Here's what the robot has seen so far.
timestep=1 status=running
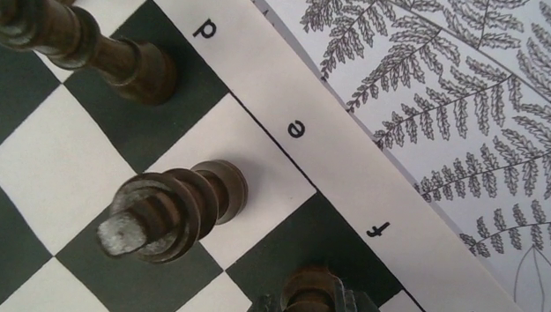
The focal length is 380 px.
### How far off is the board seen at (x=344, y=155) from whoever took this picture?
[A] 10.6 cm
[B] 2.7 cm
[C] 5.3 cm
[A] 10.6 cm

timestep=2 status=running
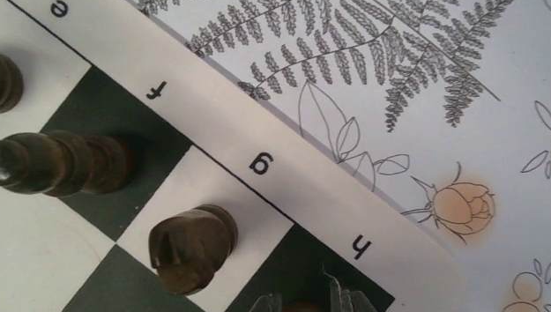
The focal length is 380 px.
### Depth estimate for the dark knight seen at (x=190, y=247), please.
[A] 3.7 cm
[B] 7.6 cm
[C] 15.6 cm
[B] 7.6 cm

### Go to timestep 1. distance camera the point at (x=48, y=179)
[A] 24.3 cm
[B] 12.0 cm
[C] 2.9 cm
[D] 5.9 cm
[B] 12.0 cm

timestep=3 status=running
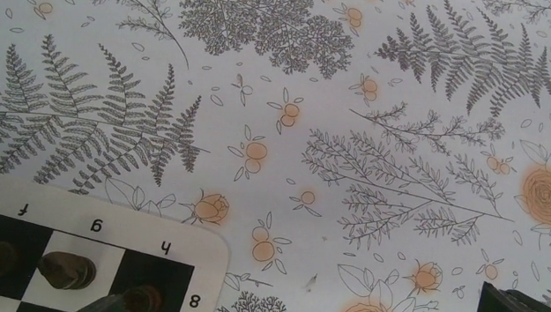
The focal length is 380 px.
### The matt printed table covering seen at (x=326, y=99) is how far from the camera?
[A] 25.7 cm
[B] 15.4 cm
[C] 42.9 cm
[A] 25.7 cm

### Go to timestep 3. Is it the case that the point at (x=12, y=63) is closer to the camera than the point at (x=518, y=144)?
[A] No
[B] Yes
[B] Yes

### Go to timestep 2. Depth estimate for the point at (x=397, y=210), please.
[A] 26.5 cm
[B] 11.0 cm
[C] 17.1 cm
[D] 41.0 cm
[B] 11.0 cm

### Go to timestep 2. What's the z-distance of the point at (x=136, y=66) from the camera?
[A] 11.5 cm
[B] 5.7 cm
[A] 11.5 cm

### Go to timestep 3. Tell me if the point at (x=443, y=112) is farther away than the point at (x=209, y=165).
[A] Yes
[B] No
[A] Yes

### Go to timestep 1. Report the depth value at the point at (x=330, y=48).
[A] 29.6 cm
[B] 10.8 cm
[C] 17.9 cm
[B] 10.8 cm

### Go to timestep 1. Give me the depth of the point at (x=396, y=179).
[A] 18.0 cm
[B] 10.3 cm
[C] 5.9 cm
[B] 10.3 cm

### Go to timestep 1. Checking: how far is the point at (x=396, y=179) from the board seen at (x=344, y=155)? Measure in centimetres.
1.6 cm

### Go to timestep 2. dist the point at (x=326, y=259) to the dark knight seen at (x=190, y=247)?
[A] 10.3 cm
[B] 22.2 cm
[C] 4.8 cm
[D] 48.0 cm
[C] 4.8 cm

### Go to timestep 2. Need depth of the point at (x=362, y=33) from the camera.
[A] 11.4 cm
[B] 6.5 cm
[A] 11.4 cm

